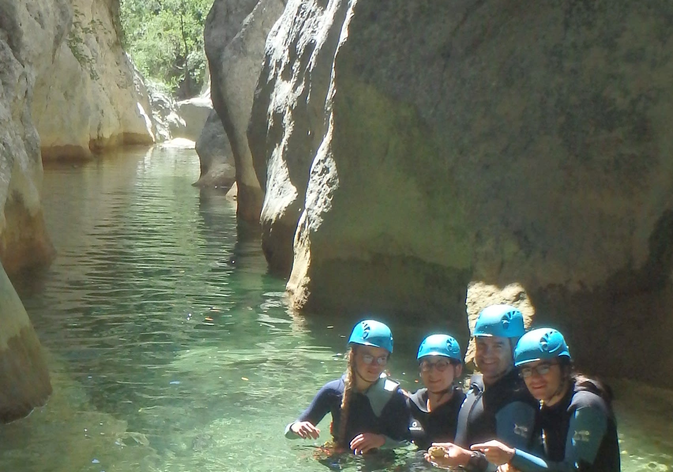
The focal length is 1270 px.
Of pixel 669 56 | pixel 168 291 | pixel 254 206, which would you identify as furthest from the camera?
pixel 254 206

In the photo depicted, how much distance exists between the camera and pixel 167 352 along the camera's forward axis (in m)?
9.52

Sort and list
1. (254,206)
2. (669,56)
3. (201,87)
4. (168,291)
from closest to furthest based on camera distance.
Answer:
(669,56)
(168,291)
(254,206)
(201,87)

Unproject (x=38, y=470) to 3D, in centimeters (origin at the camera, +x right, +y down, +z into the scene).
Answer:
(-152, 120, 647)

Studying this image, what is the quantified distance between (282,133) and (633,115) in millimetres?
5119

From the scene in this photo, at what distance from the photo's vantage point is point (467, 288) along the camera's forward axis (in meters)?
9.54

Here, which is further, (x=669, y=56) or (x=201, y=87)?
(x=201, y=87)

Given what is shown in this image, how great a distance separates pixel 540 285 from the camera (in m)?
9.08

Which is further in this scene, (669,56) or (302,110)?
(302,110)

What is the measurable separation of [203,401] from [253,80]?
12.1 metres

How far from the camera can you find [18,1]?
14306mm

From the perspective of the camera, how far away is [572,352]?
29.5 feet

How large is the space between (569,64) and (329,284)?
301 cm

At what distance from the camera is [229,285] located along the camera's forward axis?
12.7m

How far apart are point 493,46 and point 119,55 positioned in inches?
1174

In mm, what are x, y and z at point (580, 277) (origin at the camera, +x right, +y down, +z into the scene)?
(1678, 280, 8971)

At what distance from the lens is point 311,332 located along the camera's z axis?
34.3 ft

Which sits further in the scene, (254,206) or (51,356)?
(254,206)

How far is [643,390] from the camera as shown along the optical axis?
27.6 feet

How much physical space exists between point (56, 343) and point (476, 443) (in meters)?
4.19

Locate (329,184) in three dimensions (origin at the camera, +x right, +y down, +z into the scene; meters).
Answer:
(-0.06, -0.45, 10.95)

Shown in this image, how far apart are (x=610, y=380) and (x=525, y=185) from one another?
152 centimetres

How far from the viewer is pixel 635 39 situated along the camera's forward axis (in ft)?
29.2
